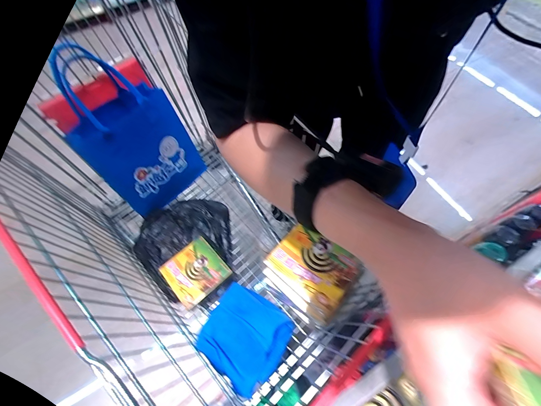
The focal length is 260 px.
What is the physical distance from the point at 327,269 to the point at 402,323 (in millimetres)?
301

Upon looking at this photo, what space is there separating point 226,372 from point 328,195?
1.603 feet

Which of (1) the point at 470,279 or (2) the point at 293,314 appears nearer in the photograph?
(1) the point at 470,279

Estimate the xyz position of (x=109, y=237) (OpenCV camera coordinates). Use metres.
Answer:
(-0.415, 0.088, 0.657)

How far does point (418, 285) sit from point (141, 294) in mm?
533

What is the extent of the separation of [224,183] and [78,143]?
39.9 cm

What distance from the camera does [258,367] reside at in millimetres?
530

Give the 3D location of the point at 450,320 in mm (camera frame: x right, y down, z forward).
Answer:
(96, 62, 136)

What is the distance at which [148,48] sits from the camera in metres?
0.675

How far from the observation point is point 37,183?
0.540 meters

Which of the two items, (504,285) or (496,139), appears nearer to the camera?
(504,285)

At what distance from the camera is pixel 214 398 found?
0.858m

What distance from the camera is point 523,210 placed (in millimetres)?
712

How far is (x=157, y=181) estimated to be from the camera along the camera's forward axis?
729 millimetres

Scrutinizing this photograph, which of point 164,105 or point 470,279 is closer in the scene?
point 470,279

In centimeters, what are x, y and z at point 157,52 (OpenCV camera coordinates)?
(-30.3, -40.2, 68.5)

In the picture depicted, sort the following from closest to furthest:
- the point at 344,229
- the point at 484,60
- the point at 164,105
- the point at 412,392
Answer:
the point at 344,229
the point at 412,392
the point at 164,105
the point at 484,60

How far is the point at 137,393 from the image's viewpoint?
0.294 meters

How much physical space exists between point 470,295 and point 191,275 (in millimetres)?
626

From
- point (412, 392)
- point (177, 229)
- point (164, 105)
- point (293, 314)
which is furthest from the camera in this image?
point (177, 229)

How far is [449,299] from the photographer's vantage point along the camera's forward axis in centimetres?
13.9

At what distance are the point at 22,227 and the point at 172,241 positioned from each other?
39.4 centimetres

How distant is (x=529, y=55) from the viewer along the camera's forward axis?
1.637 m
